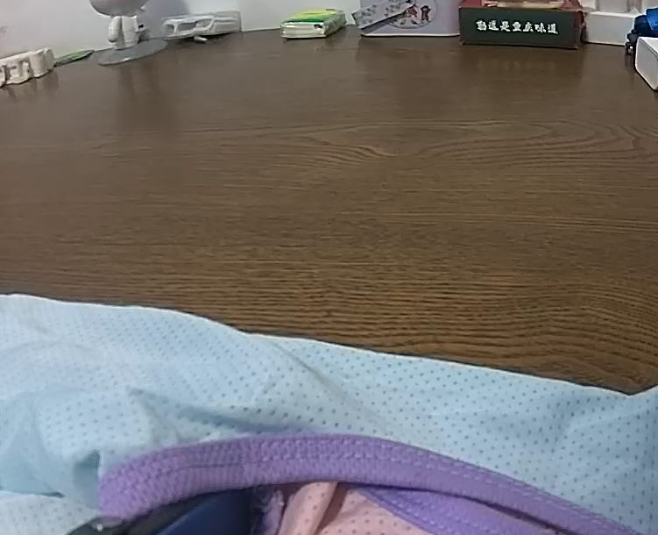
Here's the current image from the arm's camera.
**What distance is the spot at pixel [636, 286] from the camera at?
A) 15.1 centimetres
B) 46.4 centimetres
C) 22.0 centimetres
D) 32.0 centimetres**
C)

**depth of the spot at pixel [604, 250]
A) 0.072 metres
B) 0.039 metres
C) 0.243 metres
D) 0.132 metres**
C)

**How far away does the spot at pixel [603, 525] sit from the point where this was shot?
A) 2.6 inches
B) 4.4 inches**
B)

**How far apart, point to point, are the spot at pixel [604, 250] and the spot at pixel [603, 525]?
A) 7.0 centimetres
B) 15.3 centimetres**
B)

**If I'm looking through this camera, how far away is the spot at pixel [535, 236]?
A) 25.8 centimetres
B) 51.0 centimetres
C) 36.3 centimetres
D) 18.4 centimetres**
A)

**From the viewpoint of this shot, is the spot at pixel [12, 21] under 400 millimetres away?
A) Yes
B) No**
B)

